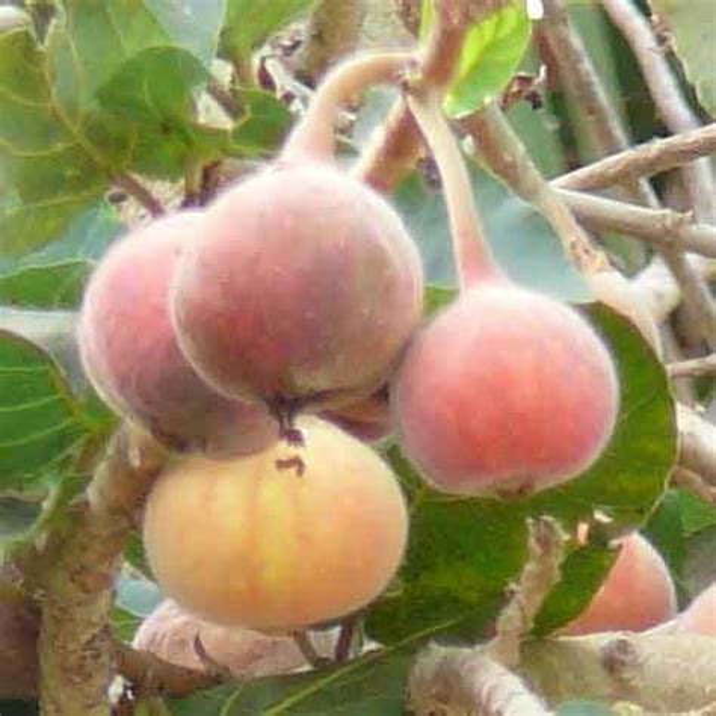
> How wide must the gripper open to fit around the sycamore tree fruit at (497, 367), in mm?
It's about 26 millimeters across.
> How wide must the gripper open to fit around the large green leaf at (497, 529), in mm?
It's about 50 millimeters across.
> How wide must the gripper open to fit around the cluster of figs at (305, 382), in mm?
It's about 65 millimeters across.
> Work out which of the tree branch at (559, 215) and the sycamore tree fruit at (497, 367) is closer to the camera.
The sycamore tree fruit is closer to the camera.
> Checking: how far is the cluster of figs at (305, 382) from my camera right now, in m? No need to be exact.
About 0.40 meters from the camera.
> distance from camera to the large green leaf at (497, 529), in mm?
514 millimeters from the camera.
